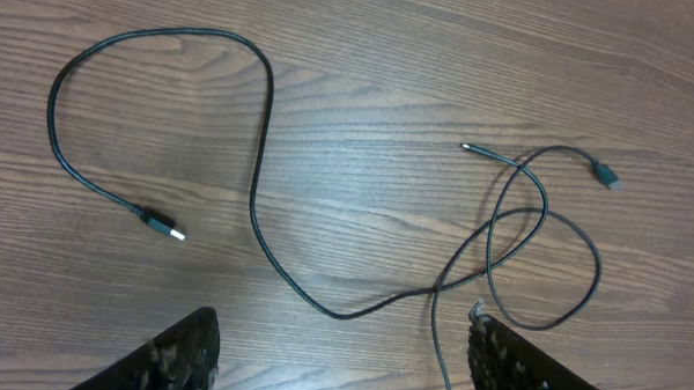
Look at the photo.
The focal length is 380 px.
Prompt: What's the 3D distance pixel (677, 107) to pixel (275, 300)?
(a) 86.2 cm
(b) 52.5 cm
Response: (b) 52.5 cm

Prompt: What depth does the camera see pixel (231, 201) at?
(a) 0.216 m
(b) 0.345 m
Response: (b) 0.345 m

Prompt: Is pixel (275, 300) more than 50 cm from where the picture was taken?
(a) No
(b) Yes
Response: (a) No

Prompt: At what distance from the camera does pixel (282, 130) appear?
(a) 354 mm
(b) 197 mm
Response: (a) 354 mm

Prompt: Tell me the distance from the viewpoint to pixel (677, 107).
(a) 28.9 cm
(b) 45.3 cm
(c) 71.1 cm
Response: (b) 45.3 cm

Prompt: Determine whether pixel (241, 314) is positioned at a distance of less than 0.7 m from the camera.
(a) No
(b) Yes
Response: (b) Yes

